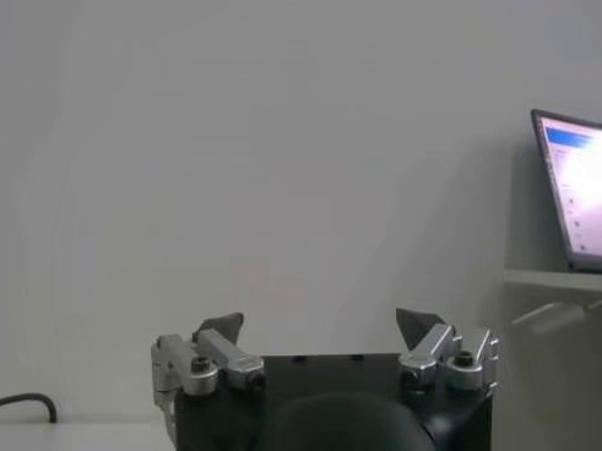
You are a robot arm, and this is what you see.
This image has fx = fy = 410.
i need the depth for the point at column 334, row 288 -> 22.1 inches
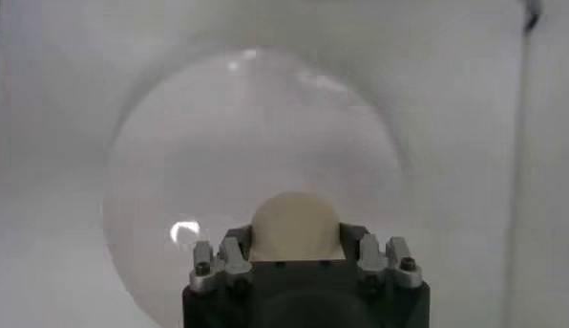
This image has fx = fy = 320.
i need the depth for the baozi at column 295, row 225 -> 9.2 inches
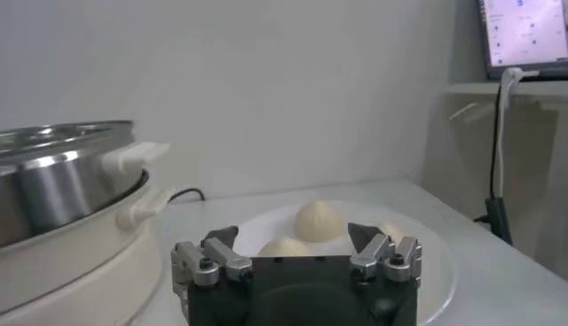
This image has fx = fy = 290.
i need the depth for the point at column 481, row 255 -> 16.0 inches
